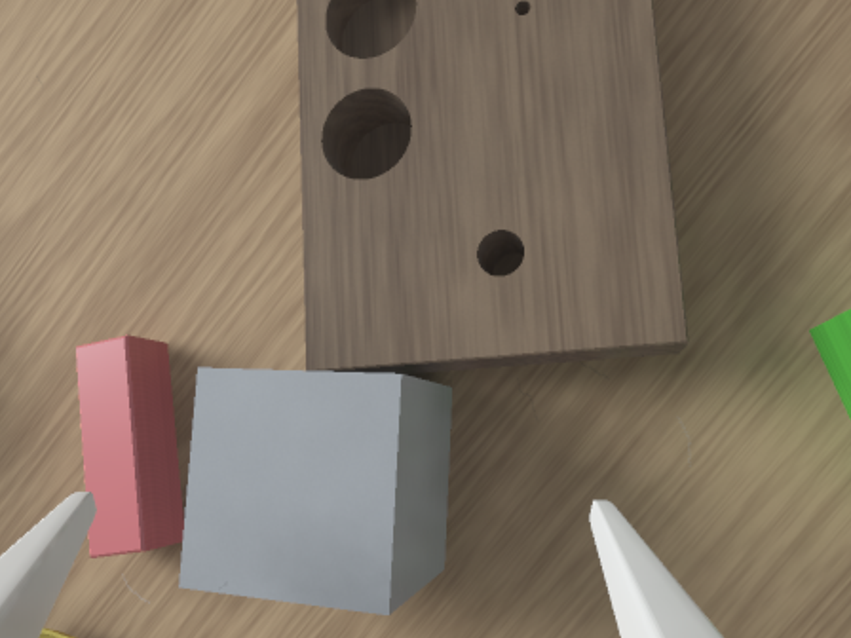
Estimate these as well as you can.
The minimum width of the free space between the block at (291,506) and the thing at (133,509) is 0.032 m.
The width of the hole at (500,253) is 0.012 m.
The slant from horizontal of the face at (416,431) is 90°.
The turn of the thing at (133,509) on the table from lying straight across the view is 81°.
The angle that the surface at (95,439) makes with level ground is 0°.
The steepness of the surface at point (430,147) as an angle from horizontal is 0°.
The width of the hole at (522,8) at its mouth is 0.004 m.
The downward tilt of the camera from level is 73°.
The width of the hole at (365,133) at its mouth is 0.026 m.
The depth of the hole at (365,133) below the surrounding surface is 0.023 m.
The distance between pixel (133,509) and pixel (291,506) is 0.070 m.
